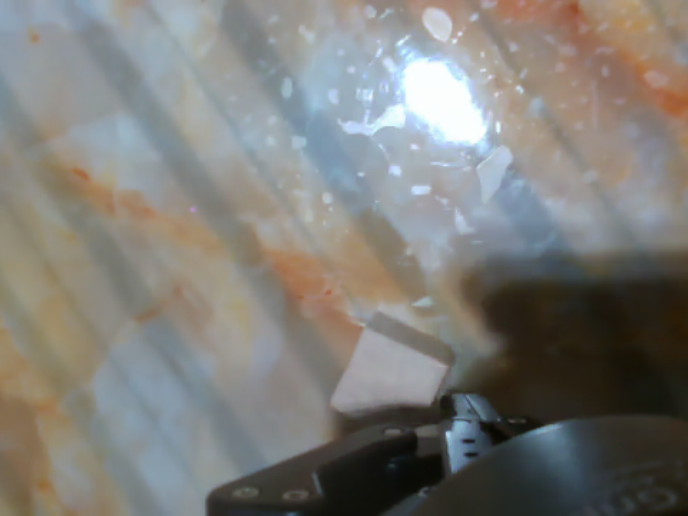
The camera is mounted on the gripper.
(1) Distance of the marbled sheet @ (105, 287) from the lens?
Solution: 9.7 inches
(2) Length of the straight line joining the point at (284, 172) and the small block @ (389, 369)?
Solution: 3.1 inches
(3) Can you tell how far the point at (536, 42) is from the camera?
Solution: 8.3 inches
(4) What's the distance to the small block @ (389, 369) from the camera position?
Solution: 7.9 inches
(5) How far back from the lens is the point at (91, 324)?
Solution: 9.8 inches
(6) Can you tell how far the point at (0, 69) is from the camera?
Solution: 9.6 inches
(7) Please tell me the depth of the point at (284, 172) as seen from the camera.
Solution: 9.1 inches
